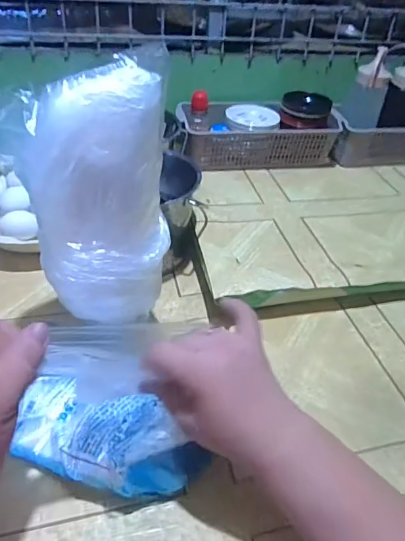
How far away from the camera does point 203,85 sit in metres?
0.79

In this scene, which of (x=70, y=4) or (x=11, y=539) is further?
(x=70, y=4)

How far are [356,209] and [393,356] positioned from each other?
26.5cm

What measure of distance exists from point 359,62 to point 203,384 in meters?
0.74

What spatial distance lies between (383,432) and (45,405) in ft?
1.14

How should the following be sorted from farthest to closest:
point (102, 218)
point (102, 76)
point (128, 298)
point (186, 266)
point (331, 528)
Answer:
point (186, 266), point (128, 298), point (102, 218), point (102, 76), point (331, 528)

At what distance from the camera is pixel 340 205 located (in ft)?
2.38

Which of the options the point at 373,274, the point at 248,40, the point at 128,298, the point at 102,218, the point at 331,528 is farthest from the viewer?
the point at 248,40

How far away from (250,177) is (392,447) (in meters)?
0.47

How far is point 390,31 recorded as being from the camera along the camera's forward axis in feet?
2.66

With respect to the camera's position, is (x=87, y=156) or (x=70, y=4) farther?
(x=70, y=4)

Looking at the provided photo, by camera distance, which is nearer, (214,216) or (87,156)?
(87,156)

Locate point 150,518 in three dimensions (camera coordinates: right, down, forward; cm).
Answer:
(-4.5, 21.1, 39.2)

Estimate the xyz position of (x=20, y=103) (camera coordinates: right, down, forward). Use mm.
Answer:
(-154, -141, 359)

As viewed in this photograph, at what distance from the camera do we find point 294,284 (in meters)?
0.56

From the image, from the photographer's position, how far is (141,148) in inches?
15.45

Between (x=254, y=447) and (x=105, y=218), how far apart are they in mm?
229

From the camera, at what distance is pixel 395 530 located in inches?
12.02

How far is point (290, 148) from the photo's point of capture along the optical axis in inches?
31.04

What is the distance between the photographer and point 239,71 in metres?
0.80

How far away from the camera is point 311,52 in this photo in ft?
2.64

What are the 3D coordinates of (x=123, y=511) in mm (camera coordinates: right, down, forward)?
(-68, 206, 394)

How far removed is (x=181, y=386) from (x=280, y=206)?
43.1 cm
